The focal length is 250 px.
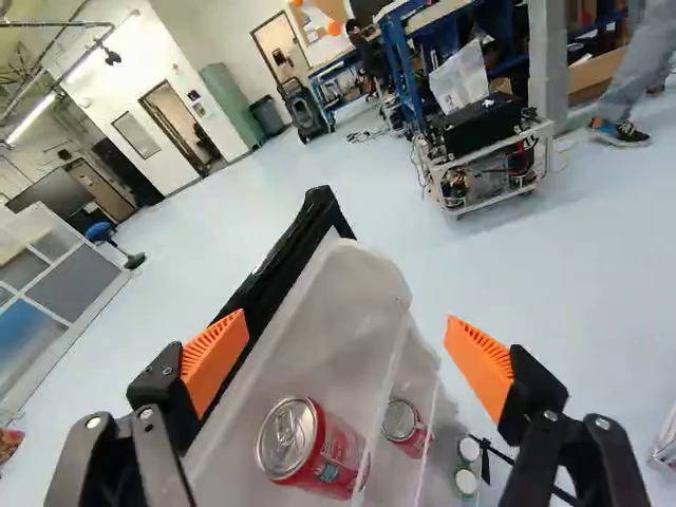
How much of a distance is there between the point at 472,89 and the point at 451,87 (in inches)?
3.98

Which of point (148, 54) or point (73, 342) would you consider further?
point (148, 54)

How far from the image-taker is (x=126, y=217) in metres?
6.866

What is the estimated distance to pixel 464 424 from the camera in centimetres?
70.8

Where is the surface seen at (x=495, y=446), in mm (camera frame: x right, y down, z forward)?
(390, 480, 660)

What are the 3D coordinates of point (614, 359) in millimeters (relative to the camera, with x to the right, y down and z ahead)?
(763, 271, 704)

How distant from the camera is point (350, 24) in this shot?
4.326 meters

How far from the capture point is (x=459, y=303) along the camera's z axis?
1047mm

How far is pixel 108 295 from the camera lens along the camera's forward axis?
3.042 m

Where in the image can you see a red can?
[331,457]

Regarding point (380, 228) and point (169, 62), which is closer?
point (380, 228)

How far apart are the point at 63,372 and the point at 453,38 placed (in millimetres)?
4246

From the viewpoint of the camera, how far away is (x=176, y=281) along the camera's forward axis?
2.565 metres

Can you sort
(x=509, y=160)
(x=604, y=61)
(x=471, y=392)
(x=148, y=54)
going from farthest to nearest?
(x=148, y=54) → (x=604, y=61) → (x=509, y=160) → (x=471, y=392)

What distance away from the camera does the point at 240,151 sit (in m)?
6.364

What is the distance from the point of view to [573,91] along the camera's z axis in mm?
1679

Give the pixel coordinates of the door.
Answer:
(288, 254)

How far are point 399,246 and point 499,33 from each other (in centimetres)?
167.3

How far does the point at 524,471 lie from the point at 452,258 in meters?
1.242
